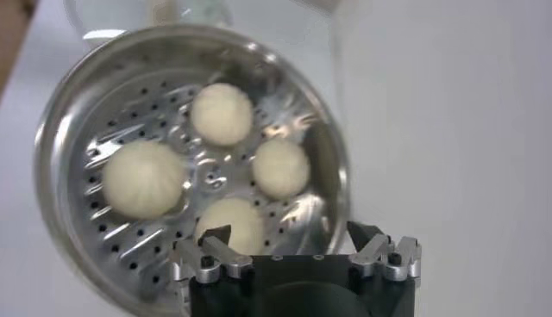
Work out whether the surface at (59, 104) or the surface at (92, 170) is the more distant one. The surface at (92, 170).
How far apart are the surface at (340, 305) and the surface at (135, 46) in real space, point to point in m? 0.284m.
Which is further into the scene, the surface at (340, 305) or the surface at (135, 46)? The surface at (135, 46).
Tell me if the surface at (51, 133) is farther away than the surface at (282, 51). No.
